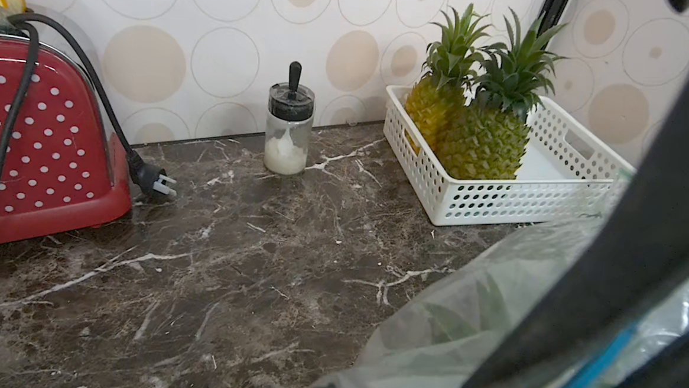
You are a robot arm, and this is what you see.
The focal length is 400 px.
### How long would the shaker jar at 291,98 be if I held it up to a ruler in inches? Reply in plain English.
It's 6.0 inches long.

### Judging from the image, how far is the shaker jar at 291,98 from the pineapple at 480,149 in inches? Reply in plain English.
~10.2 inches

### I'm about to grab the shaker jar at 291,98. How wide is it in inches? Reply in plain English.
About 2.3 inches.

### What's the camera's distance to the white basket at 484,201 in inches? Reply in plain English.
Close to 21.1 inches.

